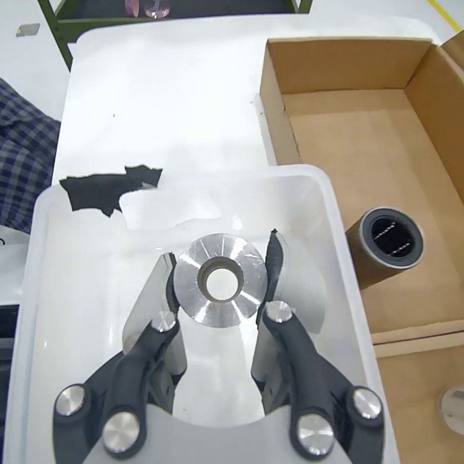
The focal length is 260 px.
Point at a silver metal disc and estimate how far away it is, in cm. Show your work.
Location: (201, 256)
Endpoints: (220, 233), (220, 327)
Apparent span = 327 - 233 = 94 px
Physical span ≈ 3.9 cm
Distance = focal length * physical span / apparent span = 260 * 3.9 / 94 = 10.8 cm
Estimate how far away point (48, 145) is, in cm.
49.3
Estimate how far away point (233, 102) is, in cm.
33.4
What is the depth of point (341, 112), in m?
0.323
